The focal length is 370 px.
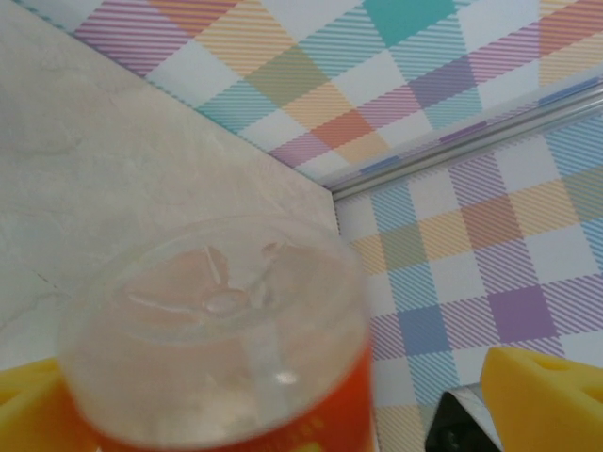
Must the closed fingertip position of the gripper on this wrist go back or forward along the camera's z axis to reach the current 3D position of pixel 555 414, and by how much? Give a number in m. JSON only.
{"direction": "back", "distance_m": 0.024}

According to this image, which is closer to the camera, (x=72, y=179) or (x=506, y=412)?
(x=506, y=412)

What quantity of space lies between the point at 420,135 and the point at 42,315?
0.655 m

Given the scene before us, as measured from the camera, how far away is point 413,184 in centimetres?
80.3

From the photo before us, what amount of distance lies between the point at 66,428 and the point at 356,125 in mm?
630

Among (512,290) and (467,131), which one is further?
(467,131)

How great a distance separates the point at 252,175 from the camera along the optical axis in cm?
59.3

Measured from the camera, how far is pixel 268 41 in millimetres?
444

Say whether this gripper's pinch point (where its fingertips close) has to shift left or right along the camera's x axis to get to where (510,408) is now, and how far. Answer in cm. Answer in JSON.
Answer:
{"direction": "right", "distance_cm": 4.7}

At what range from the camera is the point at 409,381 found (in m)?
0.723

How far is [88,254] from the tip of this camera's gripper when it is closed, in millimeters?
296

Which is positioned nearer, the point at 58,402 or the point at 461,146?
the point at 58,402

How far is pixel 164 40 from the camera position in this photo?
16.47 inches

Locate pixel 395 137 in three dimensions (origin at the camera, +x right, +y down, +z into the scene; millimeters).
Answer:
(188, -171, 701)

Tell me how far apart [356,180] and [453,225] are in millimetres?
227

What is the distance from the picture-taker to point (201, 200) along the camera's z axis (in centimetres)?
47.2

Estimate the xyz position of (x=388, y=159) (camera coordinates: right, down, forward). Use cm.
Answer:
(19.6, -14.3, 78.2)

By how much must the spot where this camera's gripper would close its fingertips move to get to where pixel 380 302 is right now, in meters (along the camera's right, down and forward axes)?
(0.178, 0.126, 0.695)

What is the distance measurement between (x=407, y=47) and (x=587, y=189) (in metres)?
0.421

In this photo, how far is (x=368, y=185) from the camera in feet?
2.715

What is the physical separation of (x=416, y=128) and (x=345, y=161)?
153mm

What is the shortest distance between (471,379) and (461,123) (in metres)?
0.473

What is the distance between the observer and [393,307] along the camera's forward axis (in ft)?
2.530

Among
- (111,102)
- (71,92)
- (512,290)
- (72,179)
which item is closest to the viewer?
(72,179)

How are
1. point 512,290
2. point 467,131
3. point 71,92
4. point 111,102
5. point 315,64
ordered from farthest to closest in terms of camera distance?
point 467,131 → point 512,290 → point 315,64 → point 111,102 → point 71,92

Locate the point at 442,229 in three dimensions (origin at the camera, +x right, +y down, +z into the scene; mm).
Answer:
(298, 4, 751)

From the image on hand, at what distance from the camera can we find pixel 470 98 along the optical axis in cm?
61.6
